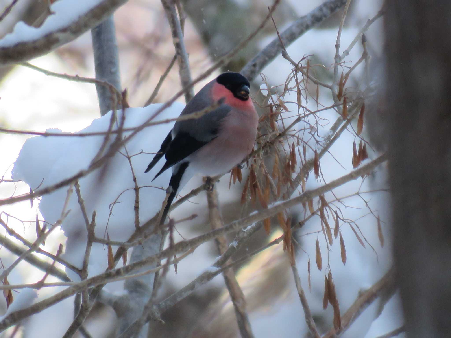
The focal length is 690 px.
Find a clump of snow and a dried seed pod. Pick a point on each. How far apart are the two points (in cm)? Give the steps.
Clump of snow: pixel (98, 182), depth ≈ 60.7 cm
Dried seed pod: pixel (110, 255), depth ≈ 56.8 cm
Difference in the image plane ≈ 6.1 cm
Depth difference = 60.7 - 56.8 = 3.9 cm
Total distance = √(difference in the image plane² + depth difference²) = √(6.1² + 3.9²) = 7.2 cm
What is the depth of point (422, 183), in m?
0.34
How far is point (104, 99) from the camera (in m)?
0.84
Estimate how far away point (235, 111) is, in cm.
74.0
